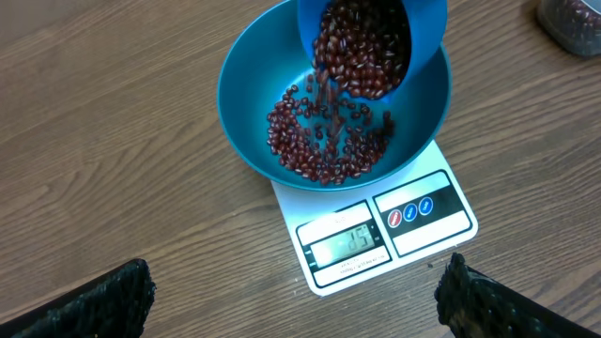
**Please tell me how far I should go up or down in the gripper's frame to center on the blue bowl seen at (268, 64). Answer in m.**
You'd move 0.037 metres up.

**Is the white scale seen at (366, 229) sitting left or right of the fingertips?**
My answer: right.

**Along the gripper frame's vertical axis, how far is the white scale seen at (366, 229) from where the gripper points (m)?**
It's 0.090 metres down.

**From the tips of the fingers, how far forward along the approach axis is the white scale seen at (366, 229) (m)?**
0.144 metres from the fingertips.

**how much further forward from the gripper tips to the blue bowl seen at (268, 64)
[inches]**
Approximately 8.6 inches.

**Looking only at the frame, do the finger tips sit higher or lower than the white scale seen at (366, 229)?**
The finger tips are lower in the frame.

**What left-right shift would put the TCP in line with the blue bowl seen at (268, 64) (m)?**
Approximately 0.030 metres left.

